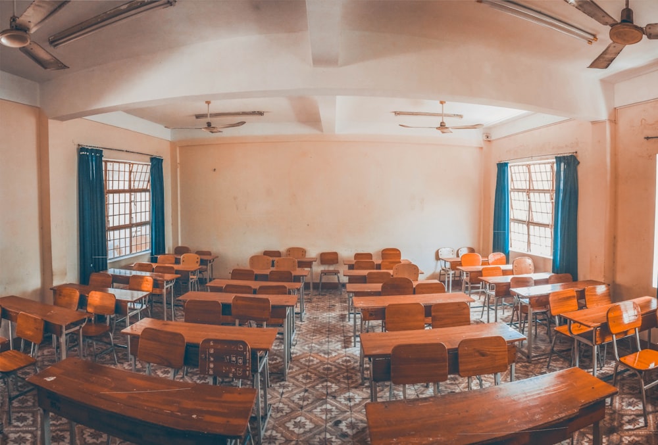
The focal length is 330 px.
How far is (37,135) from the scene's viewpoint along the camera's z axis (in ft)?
16.5

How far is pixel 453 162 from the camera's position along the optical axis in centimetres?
802

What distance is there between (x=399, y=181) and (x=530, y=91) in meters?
3.77

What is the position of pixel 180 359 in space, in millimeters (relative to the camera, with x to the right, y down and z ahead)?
(-1215, 1126, 2666)

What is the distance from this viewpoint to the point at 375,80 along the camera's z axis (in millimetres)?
3783

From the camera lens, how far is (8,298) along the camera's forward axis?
4375 mm

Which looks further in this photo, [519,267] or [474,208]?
[474,208]

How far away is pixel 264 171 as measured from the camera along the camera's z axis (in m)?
7.95

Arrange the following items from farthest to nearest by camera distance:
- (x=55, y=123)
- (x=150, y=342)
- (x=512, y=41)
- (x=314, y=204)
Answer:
(x=314, y=204)
(x=55, y=123)
(x=512, y=41)
(x=150, y=342)

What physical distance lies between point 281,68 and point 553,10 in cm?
284

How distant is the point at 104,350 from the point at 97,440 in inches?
86.1

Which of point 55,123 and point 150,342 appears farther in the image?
point 55,123

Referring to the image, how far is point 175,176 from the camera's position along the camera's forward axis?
26.8ft

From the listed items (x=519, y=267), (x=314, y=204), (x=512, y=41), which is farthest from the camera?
(x=314, y=204)

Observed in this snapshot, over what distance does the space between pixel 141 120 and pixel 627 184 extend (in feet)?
29.5

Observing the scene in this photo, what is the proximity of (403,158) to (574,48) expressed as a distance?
4113mm

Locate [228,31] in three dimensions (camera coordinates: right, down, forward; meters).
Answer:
(-1.13, -2.17, 3.68)

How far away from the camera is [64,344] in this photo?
3.54m

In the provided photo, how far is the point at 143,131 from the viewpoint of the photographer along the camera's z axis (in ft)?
23.6

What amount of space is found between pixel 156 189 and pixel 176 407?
6.58 m

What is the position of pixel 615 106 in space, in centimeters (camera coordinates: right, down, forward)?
(436, -177, 495)

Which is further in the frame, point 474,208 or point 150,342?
point 474,208

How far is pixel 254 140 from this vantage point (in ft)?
25.9
